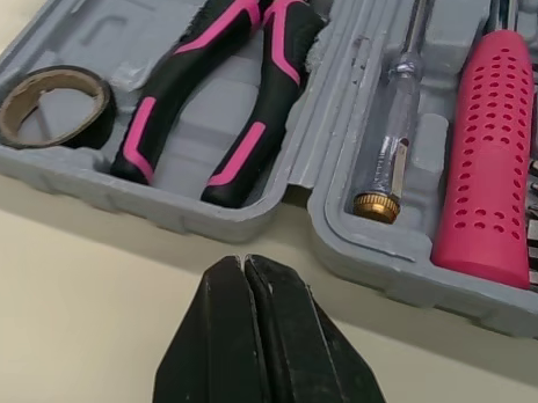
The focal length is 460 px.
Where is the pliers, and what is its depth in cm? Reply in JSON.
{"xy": [270, 1], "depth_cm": 18.4}
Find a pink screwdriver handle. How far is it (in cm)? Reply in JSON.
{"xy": [479, 242], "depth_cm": 12.2}
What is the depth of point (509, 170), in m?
0.133
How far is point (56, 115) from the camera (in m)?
0.167
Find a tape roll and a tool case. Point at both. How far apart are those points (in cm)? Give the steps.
Tape roll: pixel (21, 102), depth ≈ 16.8 cm
Tool case: pixel (111, 16), depth ≈ 19.5 cm
Difference in the image plane ≈ 5.2 cm
Depth difference = 19.5 − 16.8 = 2.7 cm
Straight-line distance = √(difference in the image plane² + depth difference²) = √(5.2² + 2.7²) = 5.9 cm
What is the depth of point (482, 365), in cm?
12.3
